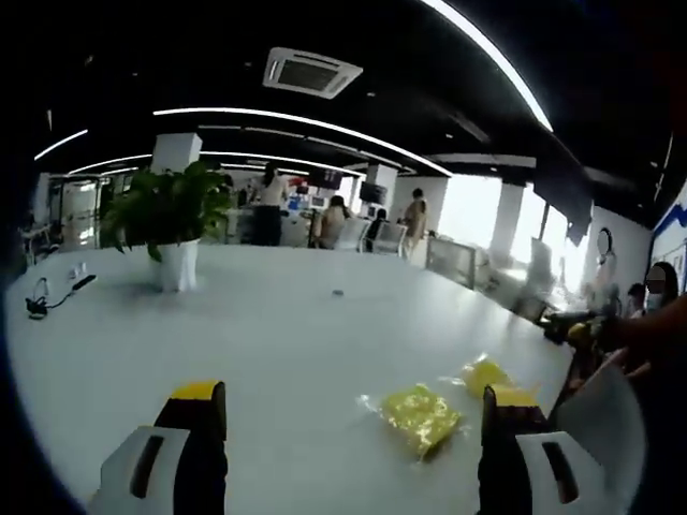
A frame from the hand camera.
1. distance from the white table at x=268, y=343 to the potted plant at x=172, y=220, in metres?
0.35m
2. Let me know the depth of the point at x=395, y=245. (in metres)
3.03m
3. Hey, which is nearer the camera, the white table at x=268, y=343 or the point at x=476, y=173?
The white table at x=268, y=343
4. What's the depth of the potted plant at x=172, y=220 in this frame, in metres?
0.37m
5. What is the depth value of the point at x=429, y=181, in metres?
4.64m
